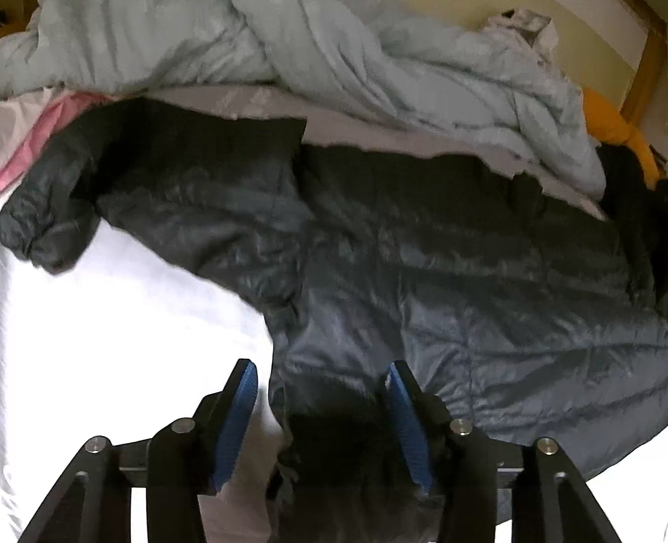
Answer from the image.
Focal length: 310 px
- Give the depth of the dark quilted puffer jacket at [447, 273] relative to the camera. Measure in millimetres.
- 231 millimetres
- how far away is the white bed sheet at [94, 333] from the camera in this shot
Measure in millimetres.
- 146 millimetres
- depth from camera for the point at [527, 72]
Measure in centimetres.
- 45.5 centimetres
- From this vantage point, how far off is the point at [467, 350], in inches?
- 7.3 inches
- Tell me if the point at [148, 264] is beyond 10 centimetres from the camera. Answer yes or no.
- yes
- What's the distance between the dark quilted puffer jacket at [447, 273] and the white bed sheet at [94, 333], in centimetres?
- 25.3 centimetres
